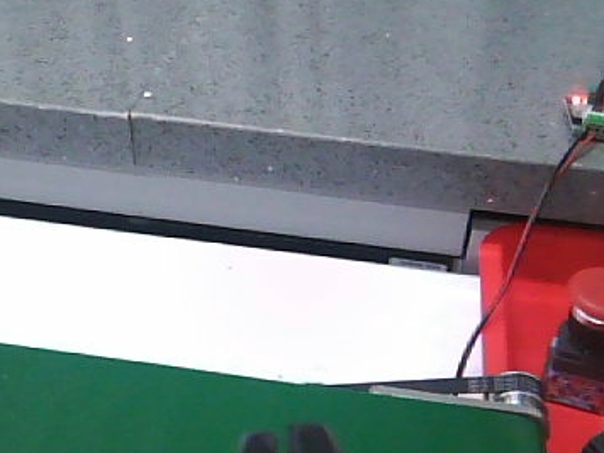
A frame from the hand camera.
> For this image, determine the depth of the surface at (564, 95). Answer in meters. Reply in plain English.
In camera coordinates, the surface at (564, 95) has a depth of 0.560 m.
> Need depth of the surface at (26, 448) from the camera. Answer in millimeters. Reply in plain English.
The surface at (26, 448) lies at roughly 342 mm from the camera.
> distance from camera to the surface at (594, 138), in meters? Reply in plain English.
The range from the camera to the surface at (594, 138) is 0.508 m.
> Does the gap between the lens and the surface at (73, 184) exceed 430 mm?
yes
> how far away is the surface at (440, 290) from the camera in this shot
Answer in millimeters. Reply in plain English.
Seen from the camera, the surface at (440, 290) lies at a depth of 542 mm.
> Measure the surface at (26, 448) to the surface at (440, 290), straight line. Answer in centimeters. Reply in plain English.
Straight-line distance, the surface at (26, 448) to the surface at (440, 290): 29.1 cm.
